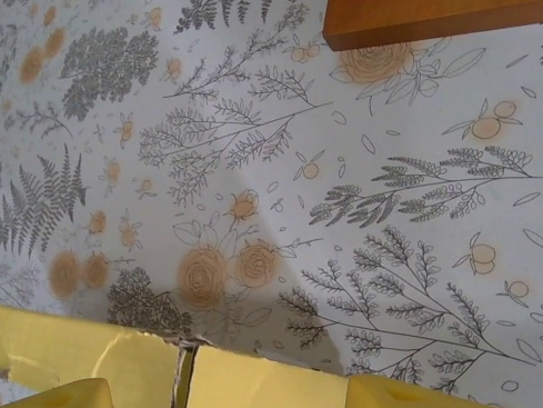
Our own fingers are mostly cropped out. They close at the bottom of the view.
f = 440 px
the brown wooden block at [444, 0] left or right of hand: Right.
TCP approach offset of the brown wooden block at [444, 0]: 0.16 m.
